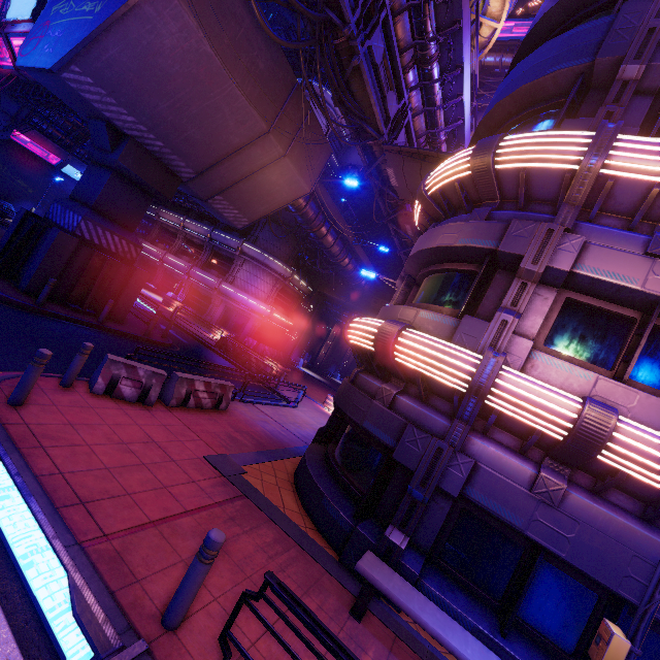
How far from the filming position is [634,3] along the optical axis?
7.00m

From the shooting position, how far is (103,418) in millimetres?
6980

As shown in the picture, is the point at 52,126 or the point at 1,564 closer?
the point at 1,564

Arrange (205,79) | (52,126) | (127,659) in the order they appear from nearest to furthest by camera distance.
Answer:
(127,659) < (205,79) < (52,126)

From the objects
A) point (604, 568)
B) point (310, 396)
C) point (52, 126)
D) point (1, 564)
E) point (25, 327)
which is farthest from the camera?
point (52, 126)

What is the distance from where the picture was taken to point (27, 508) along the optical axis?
4.14 metres

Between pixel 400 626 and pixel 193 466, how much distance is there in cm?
479

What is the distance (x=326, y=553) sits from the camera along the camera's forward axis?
641 cm

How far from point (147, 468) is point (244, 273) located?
2925 centimetres

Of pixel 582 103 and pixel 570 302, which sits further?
pixel 582 103

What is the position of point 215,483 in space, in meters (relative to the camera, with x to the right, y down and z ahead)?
(-2.37, 3.15, 6.79)

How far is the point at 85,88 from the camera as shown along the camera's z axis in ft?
38.5

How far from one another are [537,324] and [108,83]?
51.6 ft

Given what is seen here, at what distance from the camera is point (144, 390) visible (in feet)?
28.1

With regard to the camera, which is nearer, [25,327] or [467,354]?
[467,354]

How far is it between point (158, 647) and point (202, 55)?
1560cm

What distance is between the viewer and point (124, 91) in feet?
39.7

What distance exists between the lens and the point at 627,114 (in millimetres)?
7074

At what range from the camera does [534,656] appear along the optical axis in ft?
17.5

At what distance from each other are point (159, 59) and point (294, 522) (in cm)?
1509

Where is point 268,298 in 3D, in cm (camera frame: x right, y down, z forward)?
(-646, -331, 3475)

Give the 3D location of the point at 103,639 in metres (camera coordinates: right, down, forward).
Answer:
(-2.19, 3.00, 3.20)

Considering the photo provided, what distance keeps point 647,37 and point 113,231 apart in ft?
58.3
